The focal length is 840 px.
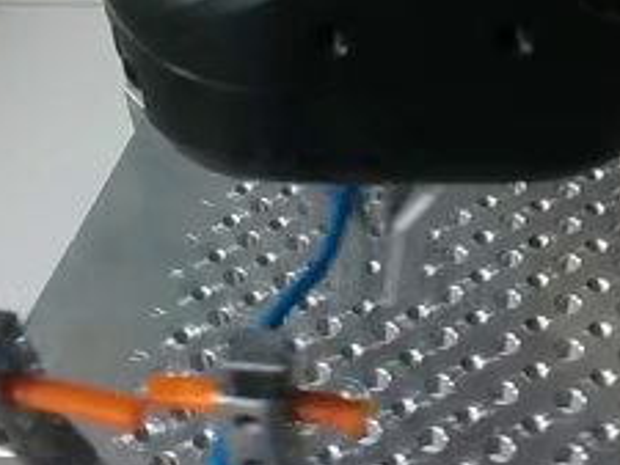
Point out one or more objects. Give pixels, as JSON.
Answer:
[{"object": "orange-armed clip", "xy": [188, 392]}]

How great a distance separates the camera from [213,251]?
1.062 ft

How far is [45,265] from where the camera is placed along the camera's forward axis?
4.461 feet

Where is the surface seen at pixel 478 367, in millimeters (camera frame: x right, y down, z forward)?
(55, 44, 274)

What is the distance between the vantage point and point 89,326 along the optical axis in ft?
1.00

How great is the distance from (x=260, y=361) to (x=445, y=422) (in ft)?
0.65

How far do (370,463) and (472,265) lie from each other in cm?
8.8

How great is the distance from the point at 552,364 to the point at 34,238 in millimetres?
1257

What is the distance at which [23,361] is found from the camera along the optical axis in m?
0.08

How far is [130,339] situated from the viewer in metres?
0.29

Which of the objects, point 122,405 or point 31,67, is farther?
point 31,67

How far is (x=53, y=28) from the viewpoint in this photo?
1.87 metres

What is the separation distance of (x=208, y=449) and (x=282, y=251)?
0.09 m

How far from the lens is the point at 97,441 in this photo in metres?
0.26

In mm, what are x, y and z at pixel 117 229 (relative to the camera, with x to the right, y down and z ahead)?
(-79, -1, 342)

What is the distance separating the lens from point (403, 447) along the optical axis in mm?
255

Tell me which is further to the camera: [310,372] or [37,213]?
[37,213]

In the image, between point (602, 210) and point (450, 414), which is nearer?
point (450, 414)
